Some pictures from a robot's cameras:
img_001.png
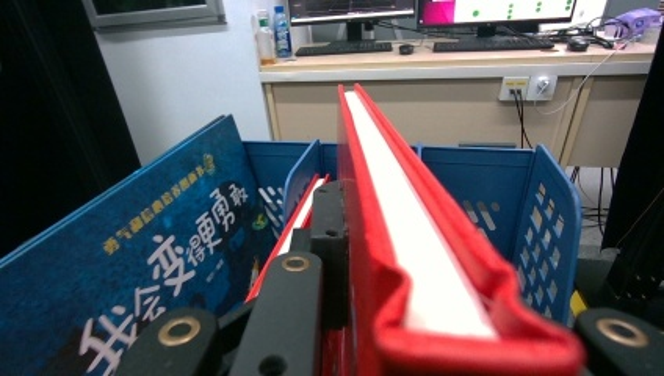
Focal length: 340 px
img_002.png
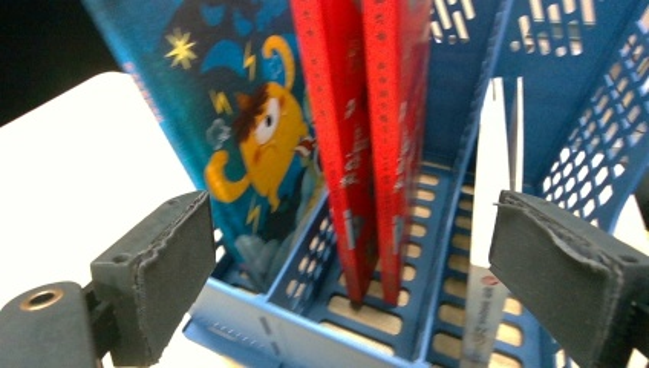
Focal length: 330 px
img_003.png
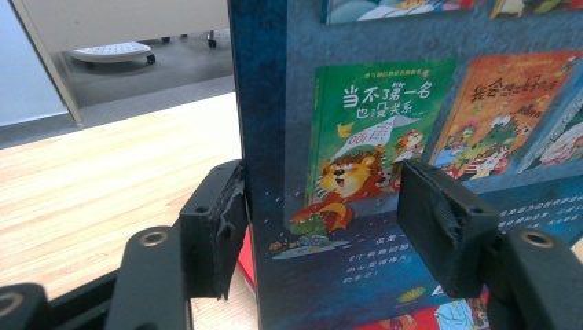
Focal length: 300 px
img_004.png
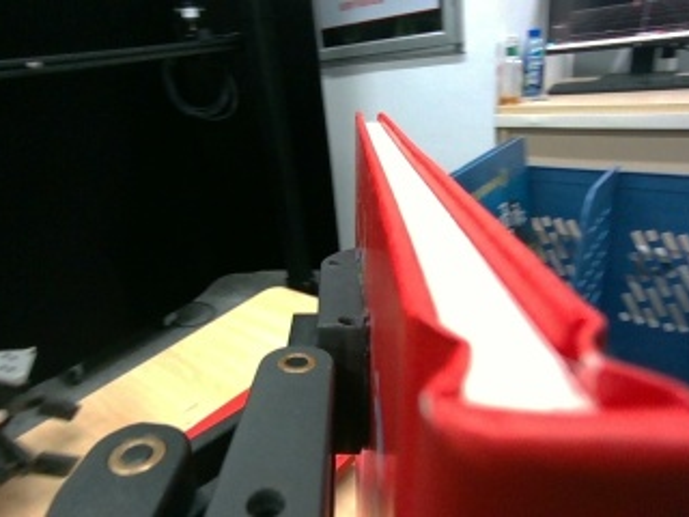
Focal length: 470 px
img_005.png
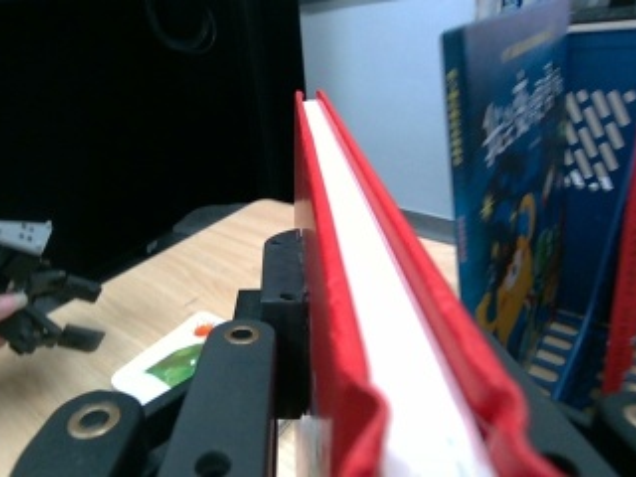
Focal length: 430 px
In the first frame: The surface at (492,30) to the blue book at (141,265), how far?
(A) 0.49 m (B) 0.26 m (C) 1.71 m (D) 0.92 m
C
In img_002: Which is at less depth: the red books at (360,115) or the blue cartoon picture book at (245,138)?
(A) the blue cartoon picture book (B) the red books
B
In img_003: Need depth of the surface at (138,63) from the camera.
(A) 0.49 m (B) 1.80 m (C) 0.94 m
B
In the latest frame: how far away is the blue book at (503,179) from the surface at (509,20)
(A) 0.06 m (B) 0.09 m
B
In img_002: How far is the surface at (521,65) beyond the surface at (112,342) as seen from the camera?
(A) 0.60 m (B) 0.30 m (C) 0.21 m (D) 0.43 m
C
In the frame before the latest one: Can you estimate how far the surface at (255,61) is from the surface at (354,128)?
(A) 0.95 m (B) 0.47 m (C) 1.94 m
B
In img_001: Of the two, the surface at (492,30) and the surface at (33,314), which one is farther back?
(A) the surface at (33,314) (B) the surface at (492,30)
B
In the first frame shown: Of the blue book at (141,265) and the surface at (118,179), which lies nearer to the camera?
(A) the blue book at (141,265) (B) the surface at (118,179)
A
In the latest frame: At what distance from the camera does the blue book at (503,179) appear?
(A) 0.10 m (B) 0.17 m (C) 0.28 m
C
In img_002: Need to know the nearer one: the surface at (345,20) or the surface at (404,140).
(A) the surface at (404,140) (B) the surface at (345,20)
B
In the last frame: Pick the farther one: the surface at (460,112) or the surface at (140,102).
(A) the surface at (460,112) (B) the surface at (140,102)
B
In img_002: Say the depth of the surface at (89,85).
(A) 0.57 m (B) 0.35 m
A
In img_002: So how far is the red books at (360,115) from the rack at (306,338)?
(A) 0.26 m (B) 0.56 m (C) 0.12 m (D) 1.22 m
C
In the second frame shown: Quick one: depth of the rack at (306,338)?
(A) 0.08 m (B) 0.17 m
B
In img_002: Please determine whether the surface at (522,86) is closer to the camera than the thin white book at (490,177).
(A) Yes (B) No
B
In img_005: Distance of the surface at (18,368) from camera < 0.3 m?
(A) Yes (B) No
B
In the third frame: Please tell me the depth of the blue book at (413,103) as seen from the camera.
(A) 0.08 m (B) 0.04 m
A
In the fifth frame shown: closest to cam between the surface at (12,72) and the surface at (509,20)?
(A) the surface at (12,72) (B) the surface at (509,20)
B
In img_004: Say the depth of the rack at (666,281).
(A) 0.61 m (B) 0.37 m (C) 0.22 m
B
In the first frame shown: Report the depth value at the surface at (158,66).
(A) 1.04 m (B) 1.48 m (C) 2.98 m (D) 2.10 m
B
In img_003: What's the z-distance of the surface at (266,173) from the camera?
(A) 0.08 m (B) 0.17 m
A
